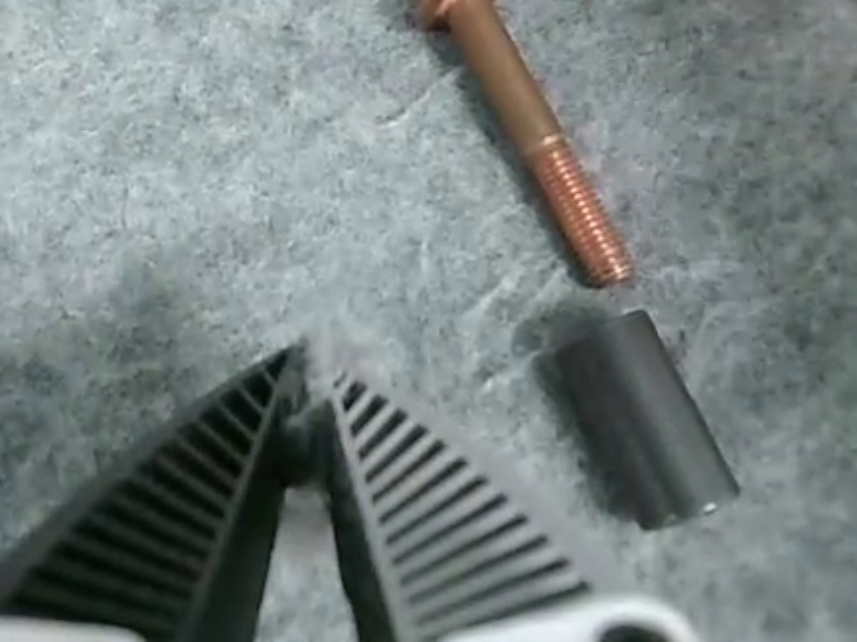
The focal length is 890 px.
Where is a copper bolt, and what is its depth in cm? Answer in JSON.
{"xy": [522, 113], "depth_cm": 17.1}
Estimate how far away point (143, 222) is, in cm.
17.9
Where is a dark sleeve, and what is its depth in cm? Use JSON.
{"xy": [644, 421], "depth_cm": 14.7}
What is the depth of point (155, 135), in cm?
18.6
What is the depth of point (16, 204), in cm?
18.3
